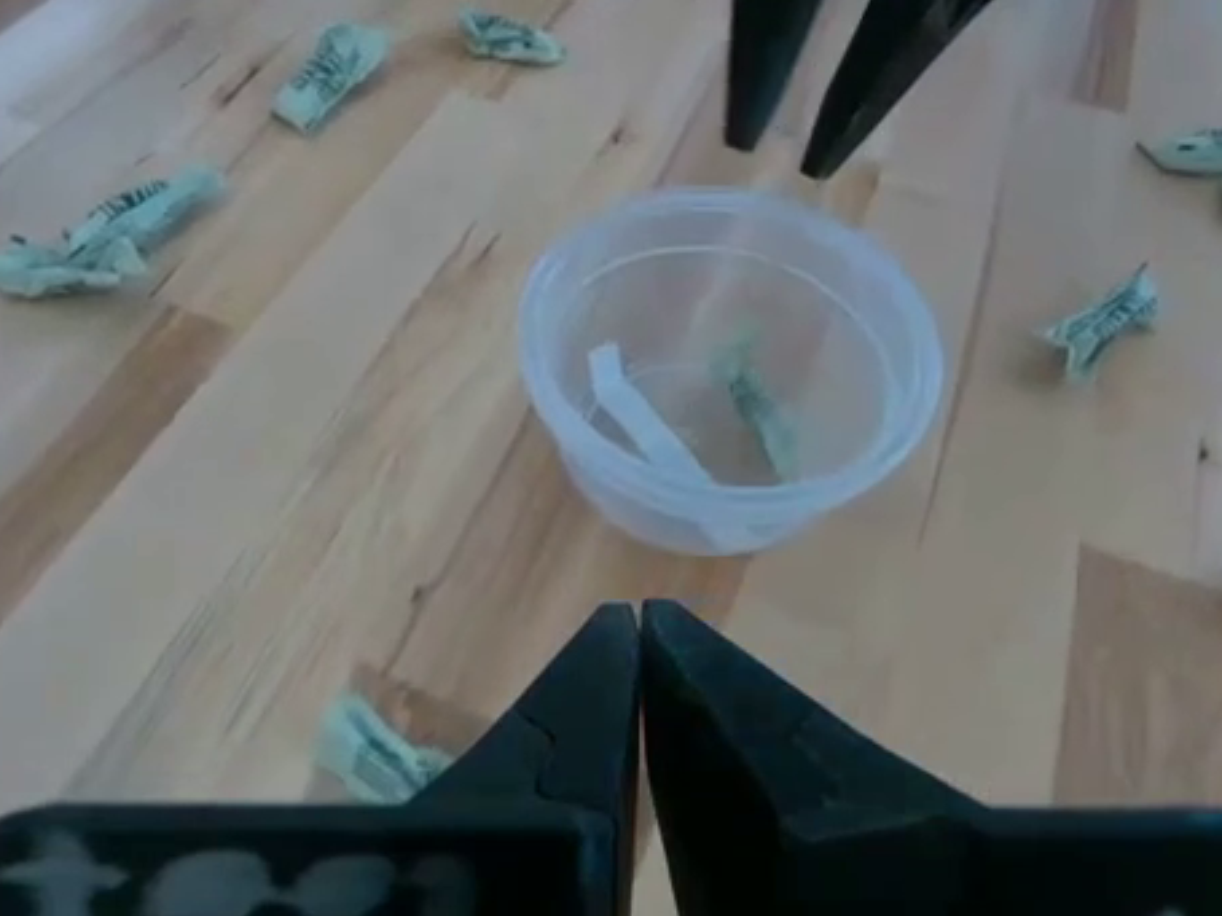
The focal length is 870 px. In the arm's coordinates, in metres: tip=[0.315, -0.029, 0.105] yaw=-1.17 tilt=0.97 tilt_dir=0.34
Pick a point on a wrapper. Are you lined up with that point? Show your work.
Wrapper: at (369, 745)
Where the gripper would land if lowered vertically: (574, 855)
Gap right in the image ≈ -0.049 m
Gap up in the image ≈ 0.023 m
Image right, in the arm's axes = (cos(yaw), sin(yaw)) = (cos(-1.17), sin(-1.17)) = (0.390, -0.921)
Image up, in the arm's axes = (-sin(yaw), cos(yaw)) = (0.921, 0.390)
Move = gap right · image right + gap up · image up = -0.049 · (0.390, -0.921) + 0.023 · (0.921, 0.390) = (0.002, 0.054) m
Target = tip + move = (0.315, -0.029) + (0.002, 0.054) = (0.317, 0.025) m
Distance to move = √(0.002² + 0.054²) = 0.054 m
Lined up (within 0.02 m)? 0.054 ≥ 0.02, so no
